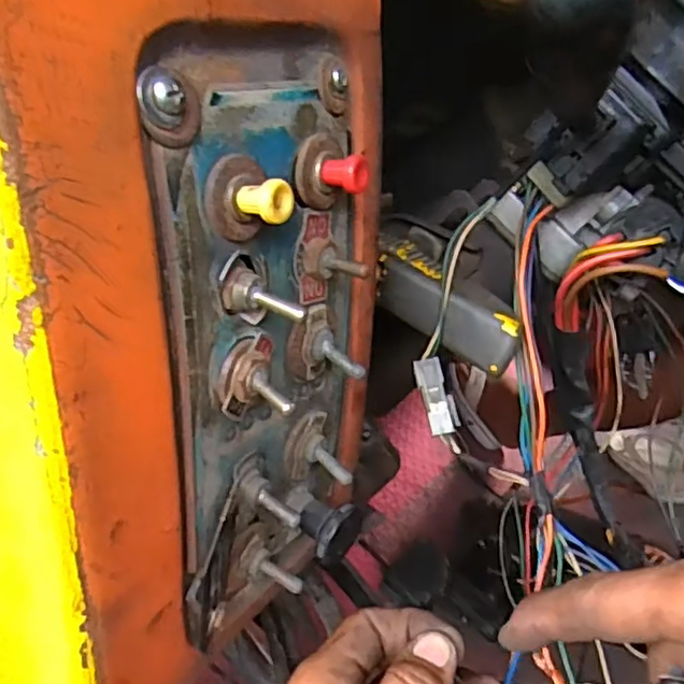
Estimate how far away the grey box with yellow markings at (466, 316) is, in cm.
32.2
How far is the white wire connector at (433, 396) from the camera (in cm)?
30.5
